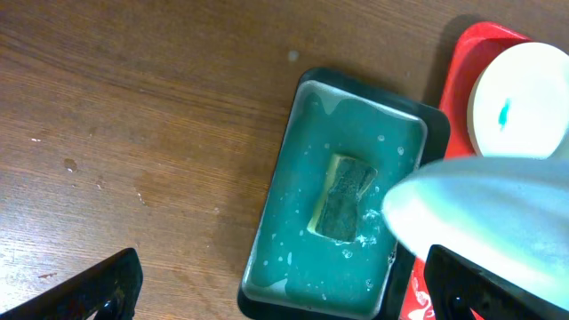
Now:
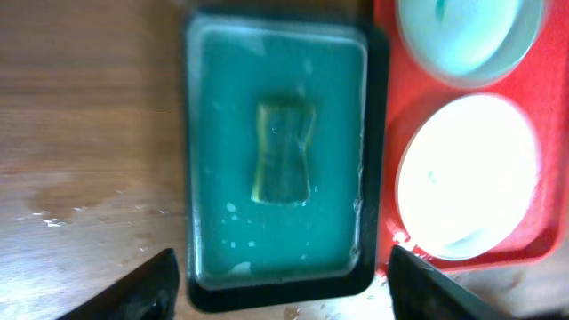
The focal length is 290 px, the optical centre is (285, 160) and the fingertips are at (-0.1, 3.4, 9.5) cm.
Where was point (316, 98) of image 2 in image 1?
[379, 159]
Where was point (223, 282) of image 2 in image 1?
[260, 294]
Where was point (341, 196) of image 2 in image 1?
[380, 247]
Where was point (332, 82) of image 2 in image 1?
[395, 149]
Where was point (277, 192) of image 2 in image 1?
[332, 228]
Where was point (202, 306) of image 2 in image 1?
[242, 310]
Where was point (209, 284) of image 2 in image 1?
[249, 293]
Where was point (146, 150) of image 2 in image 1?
[235, 165]
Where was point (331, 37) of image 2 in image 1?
[401, 113]
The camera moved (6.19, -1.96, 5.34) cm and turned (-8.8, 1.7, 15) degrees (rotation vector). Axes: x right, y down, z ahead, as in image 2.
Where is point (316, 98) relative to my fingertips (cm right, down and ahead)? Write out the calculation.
Match in image 1: (379, 159)
Lens distortion: small
With the camera's turn undone = (379, 159) rotated by (8.8, -1.7, -15) degrees = (362, 91)
Parallax in x = 362 - 316 = 46 px
Pixels from centre = 362 - 285 = 77 px
Depth = (focal length × move right - pixels from centre × move ahead) / parallax = (290 × 6.19 - 77 × 5.34) / 46 = (1795.1 - 411.18) / 46 = 1383.92 / 46 = 30.1 cm
Right of the camera = (x - centre x) × depth / focal length = (316 - 285) × 30.1 / 290 = 3.2 cm
Down from the camera = (y - centre y) × depth / focal length = (98 - 160) × 30.1 / 290 = -6.4 cm
Offset = (right, down, depth) - fingertips = (3.2, -6.4, 30.1) - (-0.1, 3.4, 9.5) = (3.3, -9.8, 20.6) cm
Between the fingers? no
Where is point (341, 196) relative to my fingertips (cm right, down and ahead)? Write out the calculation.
Match in image 1: (380, 247)
Lens distortion: small
With the camera's turn undone = (380, 247) rotated by (8.8, -1.7, -15) degrees = (381, 175)
Parallax in x = 381 - 341 = 40 px
Pixels from centre = 381 - 285 = 96 px
Depth = (focal length × move right - pixels from centre × move ahead) / parallax = (290 × 6.19 - 96 × 5.34) / 40 = (1795.1 - 512.64) / 40 = 1282.46 / 40 = 32.1 cm
Right of the camera = (x - centre x) × depth / focal length = (341 - 285) × 32.1 / 290 = 6.2 cm
Down from the camera = (y - centre y) × depth / focal length = (196 - 160) × 32.1 / 290 = 4.0 cm
Offset = (right, down, depth) - fingertips = (6.2, 4.0, 32.1) - (-0.1, 3.4, 9.5) = (6.3, 0.6, 22.6) cm
Between the fingers? no
